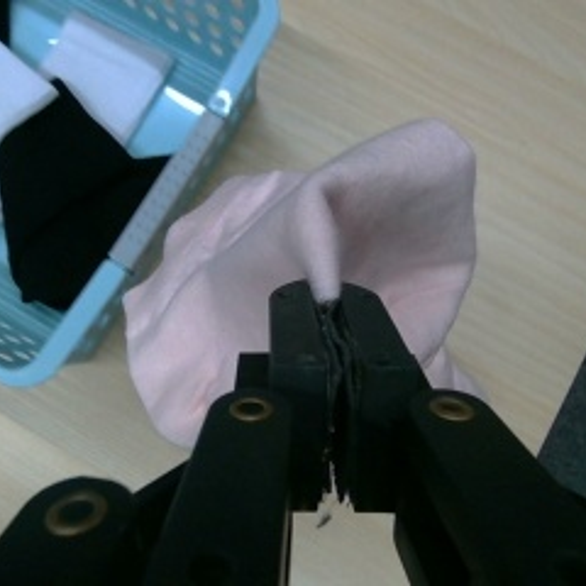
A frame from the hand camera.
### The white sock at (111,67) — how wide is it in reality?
50 mm, roughly.

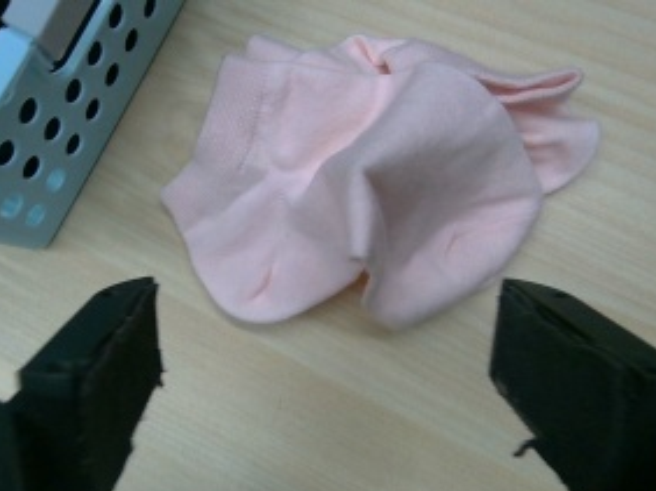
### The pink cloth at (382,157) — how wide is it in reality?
145 mm, roughly.

